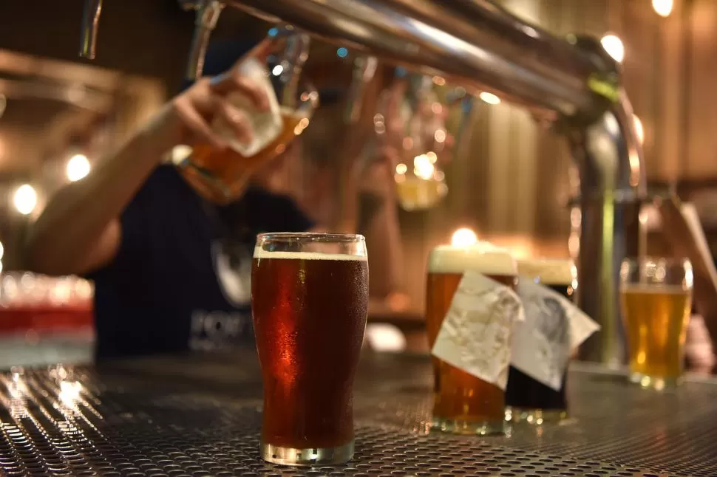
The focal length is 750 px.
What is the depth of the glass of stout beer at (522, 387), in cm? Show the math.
Edges: (544, 258), (535, 424)
Real size ≈ 21.3 cm
Size in the image = √((544 - 535)² + (424 - 258)²) = 166 px
Distance from the camera = focal length · real size / size in the image = 750 · 21.3 / 166 = 96.2 cm
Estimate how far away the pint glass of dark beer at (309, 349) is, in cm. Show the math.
Edges: (309, 233), (309, 464)
Real size ≈ 21.4 cm
Size in the image = 464 - 233 = 231 px
Distance from the camera = focal length · real size / size in the image = 750 · 21.4 / 231 = 69.5 cm
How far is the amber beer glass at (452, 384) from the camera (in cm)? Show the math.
Edges: (473, 244), (461, 432)
Real size ≈ 21.8 cm
Size in the image = √((473 - 461)² + (432 - 244)²) = 188 px
Distance from the camera = focal length · real size / size in the image = 750 · 21.8 / 188 = 87.0 cm
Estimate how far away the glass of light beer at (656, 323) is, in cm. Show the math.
Edges: (656, 257), (656, 389)
Real size ≈ 23.3 cm
Size in the image = 389 - 257 = 132 px
Distance from the camera = focal length · real size / size in the image = 750 · 23.3 / 132 = 132.4 cm
